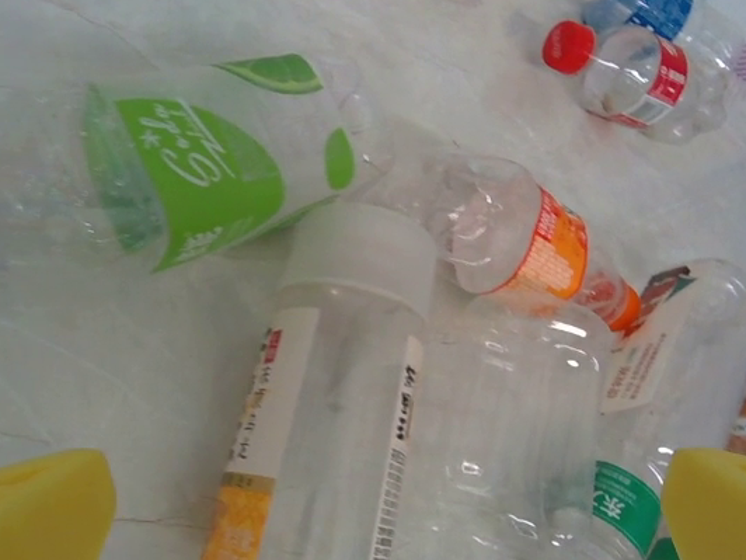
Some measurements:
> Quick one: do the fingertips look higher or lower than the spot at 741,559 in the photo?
higher
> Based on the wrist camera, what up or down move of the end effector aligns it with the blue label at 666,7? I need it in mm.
up by 70
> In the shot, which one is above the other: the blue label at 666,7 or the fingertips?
the blue label at 666,7
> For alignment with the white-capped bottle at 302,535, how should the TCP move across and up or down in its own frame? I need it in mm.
left by 24, then down by 66
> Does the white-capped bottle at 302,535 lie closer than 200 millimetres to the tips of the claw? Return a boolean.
true
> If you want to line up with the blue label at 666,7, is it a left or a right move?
right
